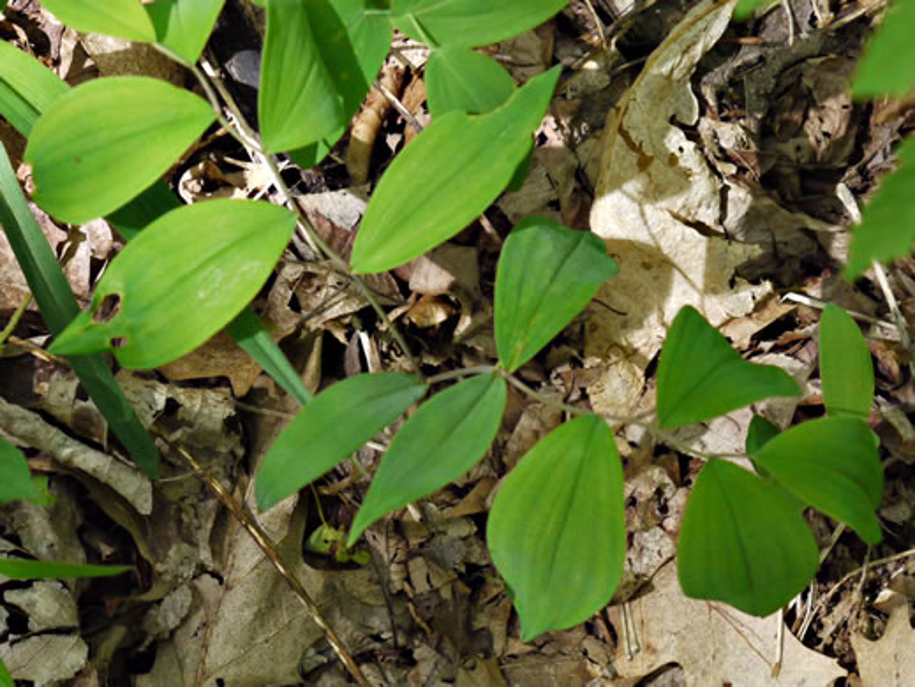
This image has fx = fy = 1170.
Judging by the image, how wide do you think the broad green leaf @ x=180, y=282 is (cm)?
about 3.8 centimetres

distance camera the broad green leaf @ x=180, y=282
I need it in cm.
about 35.2 centimetres

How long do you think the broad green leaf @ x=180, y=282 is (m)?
about 0.080 metres

